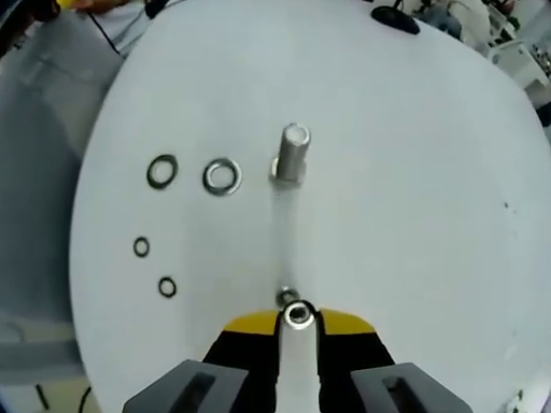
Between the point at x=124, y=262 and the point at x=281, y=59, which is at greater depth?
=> the point at x=281, y=59
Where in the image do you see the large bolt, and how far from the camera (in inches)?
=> x=290, y=152, 5.9 in
